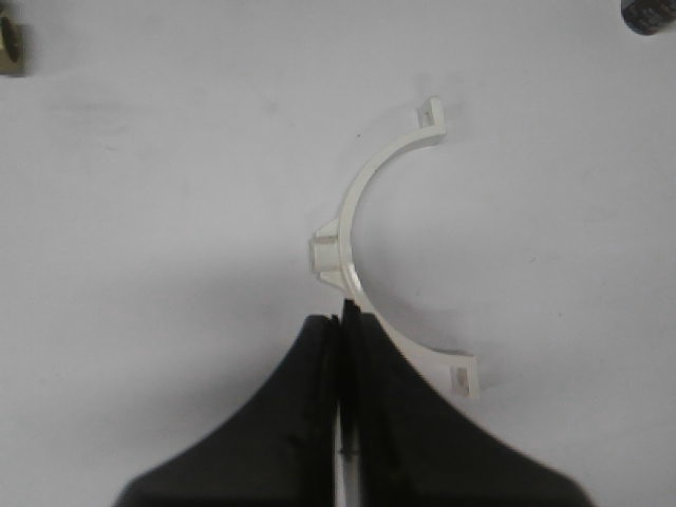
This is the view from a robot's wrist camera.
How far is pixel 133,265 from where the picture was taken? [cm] 24.6
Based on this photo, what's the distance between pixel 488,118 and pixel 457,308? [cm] 10.8
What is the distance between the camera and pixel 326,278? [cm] 25.1
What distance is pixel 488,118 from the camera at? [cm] 29.2
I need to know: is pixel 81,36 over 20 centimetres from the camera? Yes.
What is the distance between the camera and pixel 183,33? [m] 0.265
